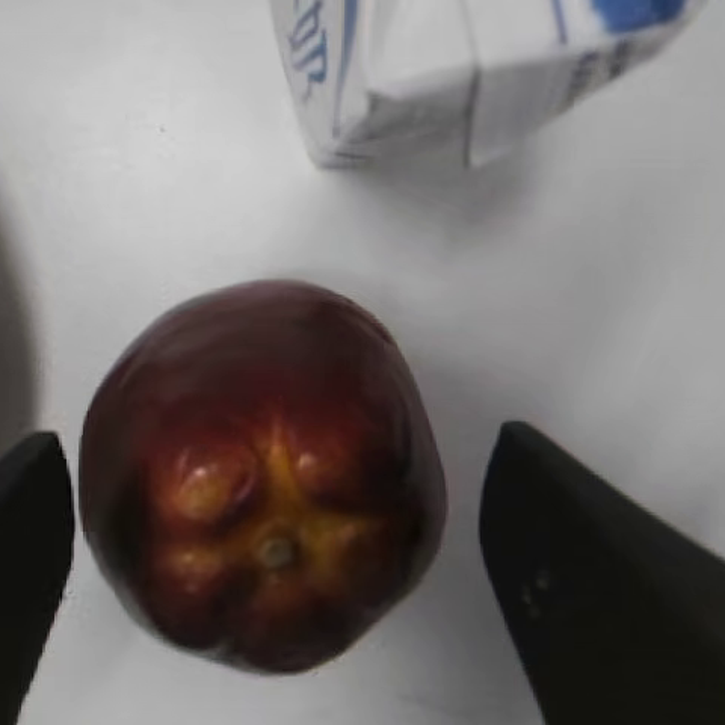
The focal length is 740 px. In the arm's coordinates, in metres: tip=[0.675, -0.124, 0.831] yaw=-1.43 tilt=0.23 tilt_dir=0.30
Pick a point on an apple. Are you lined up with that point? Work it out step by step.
Apple: pixel (260, 468)
Going straight down, the gripper lands at: (280, 490)
Error right in the picture ≈ -0.002 m
Error up in the picture ≈ 0.015 m
Picture right, in the arm's axes = (cos(yaw), sin(yaw)) = (cos(-1.43), sin(-1.43)) = (0.140, -0.990)
Picture up, in the arm's axes = (-sin(yaw), cos(yaw)) = (0.990, 0.140)
Move = error right × picture right + error up × picture up = -0.002 × (0.140, -0.990) + 0.015 × (0.990, 0.140) = (0.015, 0.004) m
Goal = tip + move = (0.675, -0.124) + (0.015, 0.004) = (0.690, -0.120) m
Length of the move = √(0.015² + 0.004²) = 0.016 m
Lined up (within 0.02 m)? 0.016 < 0.02, so yes
